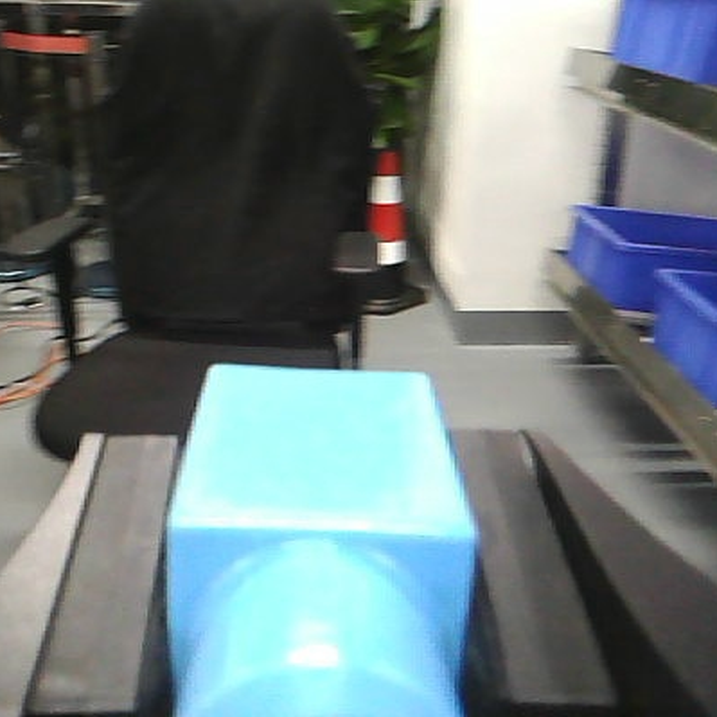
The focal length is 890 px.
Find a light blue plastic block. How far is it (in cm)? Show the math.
Pixel: (322, 532)
Endpoints: (168, 540), (475, 540)
Span in the image = 475 - 168 = 307 px
Physical span ≈ 2.8 cm
Depth = focal length × physical span / span in the image = 890 × 2.8 / 307 = 8.1 cm
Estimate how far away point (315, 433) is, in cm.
9.6
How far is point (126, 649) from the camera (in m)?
0.076
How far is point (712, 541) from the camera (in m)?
1.787
